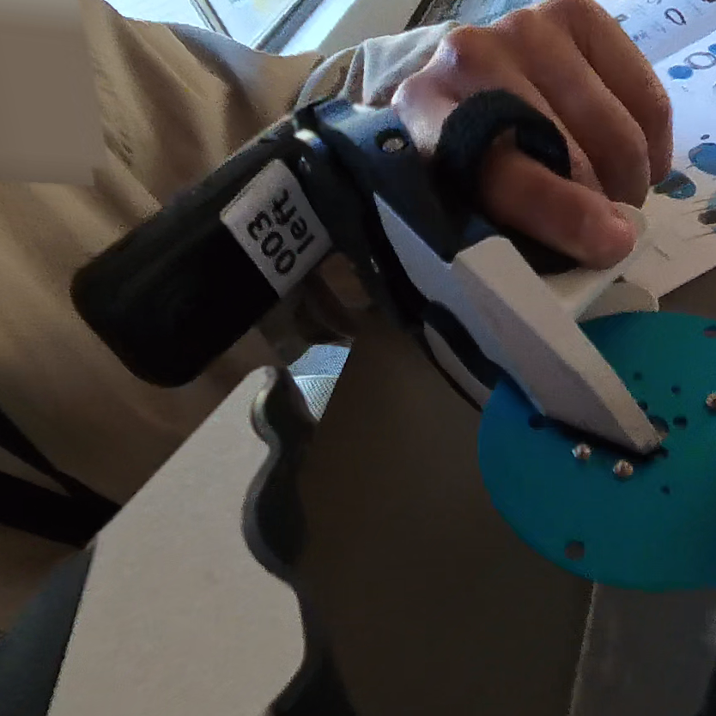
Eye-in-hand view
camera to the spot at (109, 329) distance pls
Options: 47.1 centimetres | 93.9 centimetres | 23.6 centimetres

23.6 centimetres

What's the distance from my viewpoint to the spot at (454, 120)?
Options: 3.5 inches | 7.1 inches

7.1 inches

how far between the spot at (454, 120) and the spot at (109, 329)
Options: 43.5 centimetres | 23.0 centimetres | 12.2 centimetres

12.2 centimetres

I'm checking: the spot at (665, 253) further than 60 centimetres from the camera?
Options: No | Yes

No

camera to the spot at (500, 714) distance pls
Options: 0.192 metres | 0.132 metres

0.192 metres

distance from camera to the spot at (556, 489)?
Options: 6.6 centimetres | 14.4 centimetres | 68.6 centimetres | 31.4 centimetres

14.4 centimetres

